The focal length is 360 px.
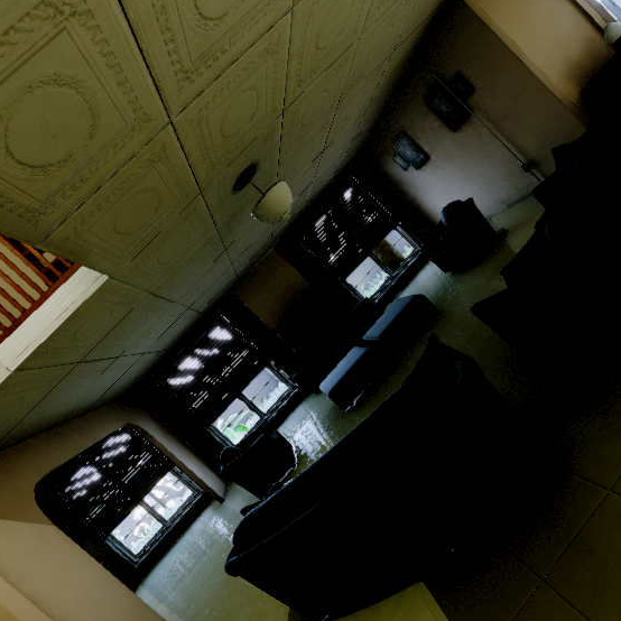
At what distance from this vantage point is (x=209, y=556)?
5.05 m

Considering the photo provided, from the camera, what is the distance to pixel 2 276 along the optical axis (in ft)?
9.61

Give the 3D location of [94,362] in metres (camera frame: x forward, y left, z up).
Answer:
(4.03, 2.47, -0.60)

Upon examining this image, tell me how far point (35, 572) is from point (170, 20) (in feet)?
13.4

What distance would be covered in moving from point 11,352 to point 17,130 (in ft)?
6.59

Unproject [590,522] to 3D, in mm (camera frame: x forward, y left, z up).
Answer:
(1582, -1233, -941)

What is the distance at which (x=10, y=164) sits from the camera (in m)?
1.41

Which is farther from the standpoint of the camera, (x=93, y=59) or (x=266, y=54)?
(x=266, y=54)

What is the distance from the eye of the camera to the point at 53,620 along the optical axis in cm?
272

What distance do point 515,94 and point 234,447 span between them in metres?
6.22

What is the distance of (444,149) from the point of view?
6.49m

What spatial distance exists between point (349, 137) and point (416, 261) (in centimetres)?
348

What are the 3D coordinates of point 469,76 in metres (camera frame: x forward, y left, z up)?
(5.15, -2.21, 3.24)

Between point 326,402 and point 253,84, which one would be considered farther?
point 326,402

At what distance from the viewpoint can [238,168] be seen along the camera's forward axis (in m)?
3.26

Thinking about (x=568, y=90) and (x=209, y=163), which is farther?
(x=568, y=90)

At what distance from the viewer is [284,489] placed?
6.95 ft

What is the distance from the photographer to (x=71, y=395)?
4220 millimetres

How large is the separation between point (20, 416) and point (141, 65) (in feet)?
11.5

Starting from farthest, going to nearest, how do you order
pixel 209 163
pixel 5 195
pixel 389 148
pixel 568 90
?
pixel 389 148, pixel 568 90, pixel 209 163, pixel 5 195

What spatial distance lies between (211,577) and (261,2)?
5660 mm

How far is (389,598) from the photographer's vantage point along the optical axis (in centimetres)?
209

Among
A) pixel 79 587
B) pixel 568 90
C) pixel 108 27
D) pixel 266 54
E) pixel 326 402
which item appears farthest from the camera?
pixel 326 402
